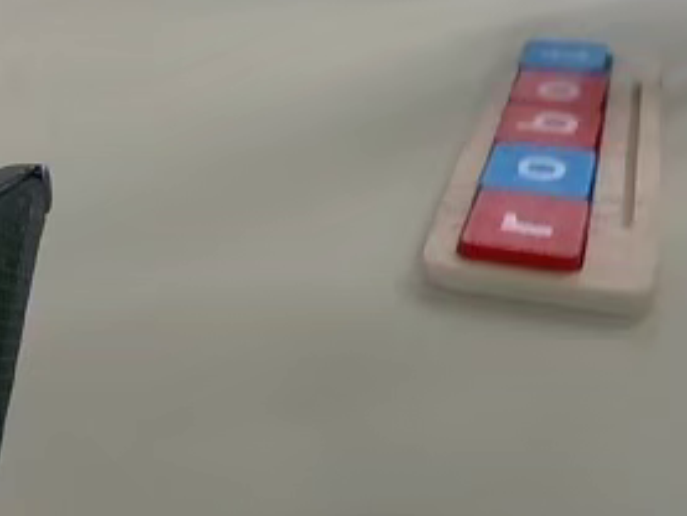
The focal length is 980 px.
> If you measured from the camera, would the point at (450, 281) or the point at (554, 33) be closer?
point at (450, 281)
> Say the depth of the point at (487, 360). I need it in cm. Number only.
22.3
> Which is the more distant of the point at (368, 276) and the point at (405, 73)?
point at (405, 73)
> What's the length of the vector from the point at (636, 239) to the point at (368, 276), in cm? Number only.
7.0
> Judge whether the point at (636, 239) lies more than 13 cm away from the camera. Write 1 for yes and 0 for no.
1
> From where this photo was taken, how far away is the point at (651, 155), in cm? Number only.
29.7
